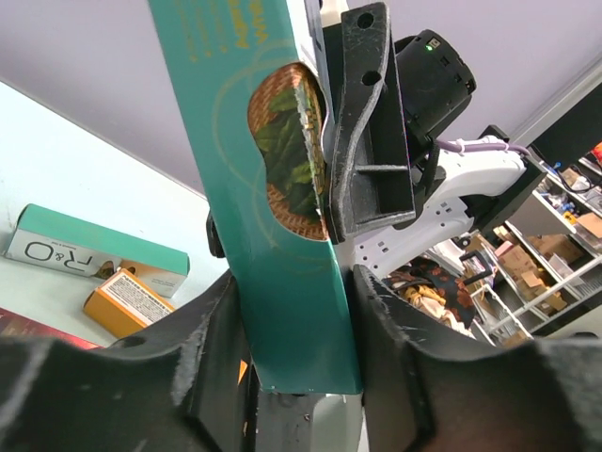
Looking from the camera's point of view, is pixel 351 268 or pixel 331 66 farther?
pixel 331 66

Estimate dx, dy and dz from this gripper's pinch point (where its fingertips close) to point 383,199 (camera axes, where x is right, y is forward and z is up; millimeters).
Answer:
(40, 29, 32)

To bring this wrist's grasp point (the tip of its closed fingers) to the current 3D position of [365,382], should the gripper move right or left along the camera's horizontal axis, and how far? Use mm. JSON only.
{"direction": "right", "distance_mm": 21}

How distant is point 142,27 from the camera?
60.1 centimetres

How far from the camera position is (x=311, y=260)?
0.371 feet

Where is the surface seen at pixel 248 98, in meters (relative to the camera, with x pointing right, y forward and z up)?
(-0.016, 0.104, 0.037)

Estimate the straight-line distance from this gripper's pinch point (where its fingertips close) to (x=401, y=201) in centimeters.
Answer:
6.5

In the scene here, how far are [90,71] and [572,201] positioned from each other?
3844mm

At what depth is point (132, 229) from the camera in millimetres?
531

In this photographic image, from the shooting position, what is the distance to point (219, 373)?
0.313 feet

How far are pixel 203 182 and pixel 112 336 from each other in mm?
362

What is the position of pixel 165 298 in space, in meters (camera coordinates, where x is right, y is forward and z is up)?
(-0.184, 0.483, -0.091)

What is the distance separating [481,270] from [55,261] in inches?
70.64

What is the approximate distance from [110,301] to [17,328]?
3.38 inches

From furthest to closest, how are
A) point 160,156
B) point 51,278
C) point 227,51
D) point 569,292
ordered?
point 569,292 > point 160,156 > point 51,278 > point 227,51

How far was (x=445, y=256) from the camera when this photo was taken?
112.4 cm

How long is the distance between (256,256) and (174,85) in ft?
0.19

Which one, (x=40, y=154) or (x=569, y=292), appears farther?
(x=569, y=292)

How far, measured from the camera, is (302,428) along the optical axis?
1.549 feet

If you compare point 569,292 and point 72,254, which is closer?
point 72,254

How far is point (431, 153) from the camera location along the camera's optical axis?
291 mm

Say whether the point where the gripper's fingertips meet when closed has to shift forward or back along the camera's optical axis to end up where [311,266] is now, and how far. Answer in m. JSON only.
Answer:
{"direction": "back", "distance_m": 0.036}

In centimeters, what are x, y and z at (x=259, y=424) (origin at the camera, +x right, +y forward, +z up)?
(-5.4, 43.9, -23.5)

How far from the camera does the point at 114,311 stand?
15.32 inches

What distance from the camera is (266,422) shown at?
1.468 ft

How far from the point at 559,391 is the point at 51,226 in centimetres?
46.0

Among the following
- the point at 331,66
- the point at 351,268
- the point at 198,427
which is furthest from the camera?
the point at 331,66
